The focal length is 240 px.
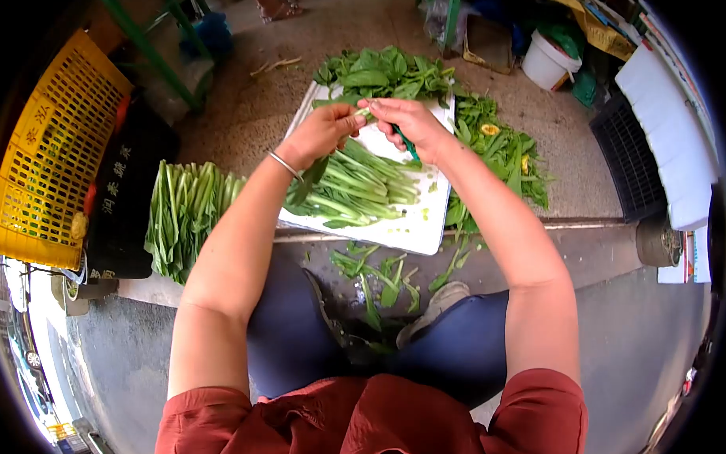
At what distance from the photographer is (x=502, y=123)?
63.2cm

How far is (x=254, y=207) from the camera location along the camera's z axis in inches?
9.48

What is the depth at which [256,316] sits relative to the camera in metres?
0.301

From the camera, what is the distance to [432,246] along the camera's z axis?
50.3 cm

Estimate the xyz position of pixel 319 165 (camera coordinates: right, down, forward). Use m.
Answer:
(-0.063, -0.090, 0.346)

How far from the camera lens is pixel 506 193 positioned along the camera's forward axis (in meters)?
0.245

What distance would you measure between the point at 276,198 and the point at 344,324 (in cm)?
56.4

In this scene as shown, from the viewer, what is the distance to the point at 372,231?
52.6 cm

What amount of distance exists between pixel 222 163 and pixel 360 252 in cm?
50.4

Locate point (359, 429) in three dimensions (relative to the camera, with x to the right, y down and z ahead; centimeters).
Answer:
(-0.2, 18.3, 16.4)

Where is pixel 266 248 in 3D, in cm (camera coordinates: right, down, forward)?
(-10.9, 2.3, 26.0)

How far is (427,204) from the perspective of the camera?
1.743ft

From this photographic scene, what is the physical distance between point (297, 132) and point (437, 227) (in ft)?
1.176

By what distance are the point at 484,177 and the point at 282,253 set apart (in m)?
0.607

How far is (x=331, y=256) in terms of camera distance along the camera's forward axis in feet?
2.255

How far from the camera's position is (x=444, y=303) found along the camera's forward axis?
22.74 inches

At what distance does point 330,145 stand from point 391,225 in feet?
0.906
